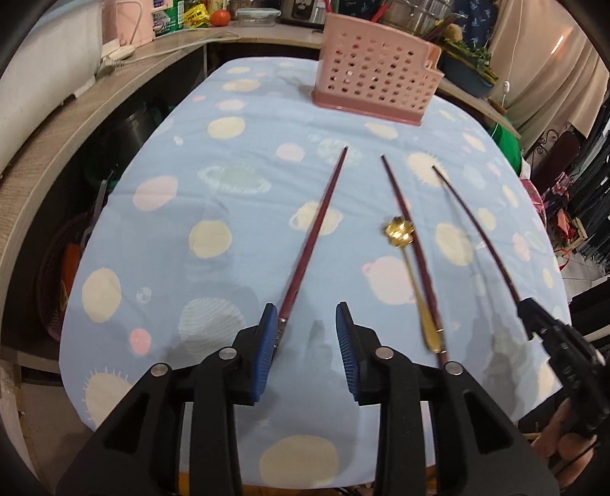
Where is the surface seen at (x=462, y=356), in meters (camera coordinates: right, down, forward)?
(0.134, 0.094, 0.152)

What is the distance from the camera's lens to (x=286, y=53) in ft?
1.527

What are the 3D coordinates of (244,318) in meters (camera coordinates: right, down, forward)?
(-0.041, 0.048, 0.149)

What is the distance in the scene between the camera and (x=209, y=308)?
14.8 cm

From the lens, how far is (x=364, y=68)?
242 millimetres

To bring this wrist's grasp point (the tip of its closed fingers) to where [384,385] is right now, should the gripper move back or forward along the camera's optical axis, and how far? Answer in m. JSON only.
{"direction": "back", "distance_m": 0.065}

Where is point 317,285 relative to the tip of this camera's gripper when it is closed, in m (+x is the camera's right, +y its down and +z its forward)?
(0.009, -0.008, 0.038)

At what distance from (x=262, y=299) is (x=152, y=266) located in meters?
0.091

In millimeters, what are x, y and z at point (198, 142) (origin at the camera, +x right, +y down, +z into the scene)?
(-121, -118, 225)

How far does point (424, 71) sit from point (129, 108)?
0.561m

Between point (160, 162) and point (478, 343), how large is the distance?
1.198ft

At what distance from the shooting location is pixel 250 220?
0.186 m

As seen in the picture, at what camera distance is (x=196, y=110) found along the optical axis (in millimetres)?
260

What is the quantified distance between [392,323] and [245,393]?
130mm

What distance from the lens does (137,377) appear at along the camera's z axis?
112 millimetres

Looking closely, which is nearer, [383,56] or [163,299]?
[163,299]

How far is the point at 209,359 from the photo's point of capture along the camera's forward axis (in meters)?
0.071

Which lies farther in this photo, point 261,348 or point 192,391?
point 261,348

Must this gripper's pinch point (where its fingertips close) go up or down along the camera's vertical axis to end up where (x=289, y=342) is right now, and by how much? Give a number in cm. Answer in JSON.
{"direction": "down", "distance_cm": 2.7}

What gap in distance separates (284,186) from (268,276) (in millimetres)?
88

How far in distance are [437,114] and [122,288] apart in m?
0.571

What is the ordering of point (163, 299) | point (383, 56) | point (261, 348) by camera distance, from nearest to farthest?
point (261, 348), point (163, 299), point (383, 56)

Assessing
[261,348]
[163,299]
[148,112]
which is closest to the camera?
[261,348]

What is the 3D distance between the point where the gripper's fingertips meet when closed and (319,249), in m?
0.063

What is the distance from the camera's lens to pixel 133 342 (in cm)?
12.4

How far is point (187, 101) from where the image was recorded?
0.273 m

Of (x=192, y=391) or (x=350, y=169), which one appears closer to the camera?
(x=192, y=391)
